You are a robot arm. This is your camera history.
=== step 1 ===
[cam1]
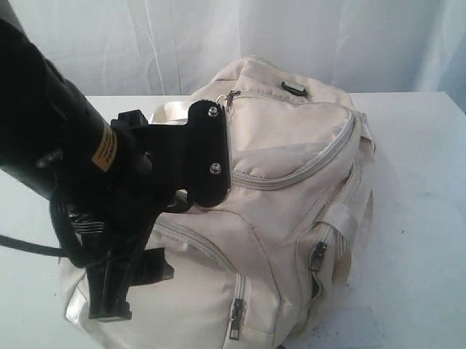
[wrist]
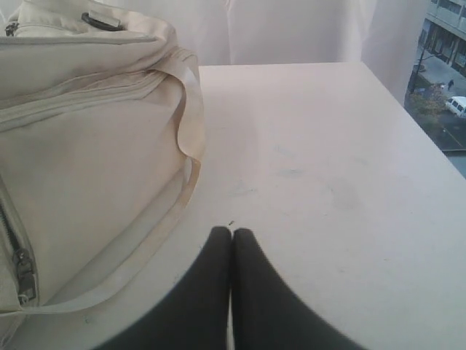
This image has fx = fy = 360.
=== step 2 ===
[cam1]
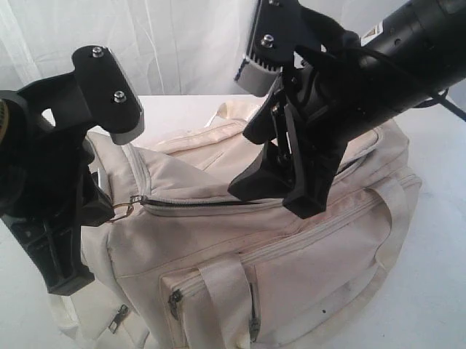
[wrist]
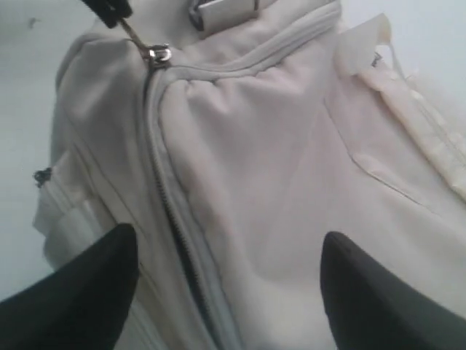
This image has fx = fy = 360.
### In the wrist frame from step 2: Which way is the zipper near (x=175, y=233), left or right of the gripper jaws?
Left!

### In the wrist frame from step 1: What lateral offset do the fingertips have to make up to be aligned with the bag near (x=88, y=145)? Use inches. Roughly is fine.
Approximately 4 in to the left.

